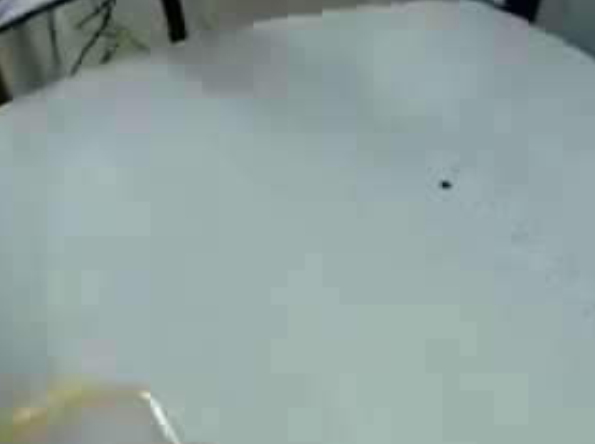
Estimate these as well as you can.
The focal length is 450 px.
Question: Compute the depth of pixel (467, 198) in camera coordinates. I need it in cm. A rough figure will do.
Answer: about 37 cm

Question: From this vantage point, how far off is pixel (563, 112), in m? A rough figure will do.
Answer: about 0.51 m

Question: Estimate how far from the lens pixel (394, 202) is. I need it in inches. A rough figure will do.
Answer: about 14 in

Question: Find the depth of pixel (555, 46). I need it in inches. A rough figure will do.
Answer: about 29 in

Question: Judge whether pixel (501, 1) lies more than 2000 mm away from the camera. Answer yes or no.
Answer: yes

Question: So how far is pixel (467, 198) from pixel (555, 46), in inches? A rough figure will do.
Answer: about 25 in

